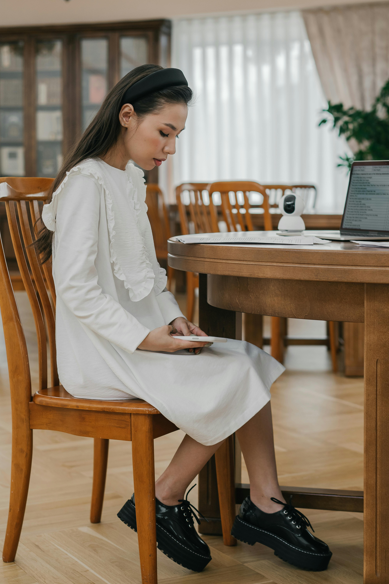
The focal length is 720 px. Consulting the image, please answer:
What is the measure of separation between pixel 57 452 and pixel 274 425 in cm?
75

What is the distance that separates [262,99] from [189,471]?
563 cm

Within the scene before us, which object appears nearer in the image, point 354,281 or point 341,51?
point 354,281

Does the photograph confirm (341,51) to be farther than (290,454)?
Yes

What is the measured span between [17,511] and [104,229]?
1.95ft

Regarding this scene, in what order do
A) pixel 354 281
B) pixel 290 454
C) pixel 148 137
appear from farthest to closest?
pixel 290 454
pixel 148 137
pixel 354 281

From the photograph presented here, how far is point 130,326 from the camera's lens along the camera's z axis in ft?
4.30

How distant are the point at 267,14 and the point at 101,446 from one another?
5632mm

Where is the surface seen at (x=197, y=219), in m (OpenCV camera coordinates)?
(0.02, -0.37, 3.66)

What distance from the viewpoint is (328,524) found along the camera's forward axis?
1.72 m

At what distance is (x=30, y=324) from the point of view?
4.57 m

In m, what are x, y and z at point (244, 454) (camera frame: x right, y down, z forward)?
(0.10, 0.33, 1.46)

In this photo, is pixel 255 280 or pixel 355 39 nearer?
pixel 255 280

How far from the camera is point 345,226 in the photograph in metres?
1.72

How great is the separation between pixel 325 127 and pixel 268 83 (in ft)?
2.26

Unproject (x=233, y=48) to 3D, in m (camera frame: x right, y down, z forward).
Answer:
(0.37, -2.27, 6.60)

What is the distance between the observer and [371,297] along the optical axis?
122 centimetres

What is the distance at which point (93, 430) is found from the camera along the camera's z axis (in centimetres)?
137

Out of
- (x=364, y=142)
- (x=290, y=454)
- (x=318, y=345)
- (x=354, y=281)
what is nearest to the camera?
(x=354, y=281)

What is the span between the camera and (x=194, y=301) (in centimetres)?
401

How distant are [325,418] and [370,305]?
1452 mm

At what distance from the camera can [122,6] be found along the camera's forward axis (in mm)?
6608

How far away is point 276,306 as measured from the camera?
1288 millimetres
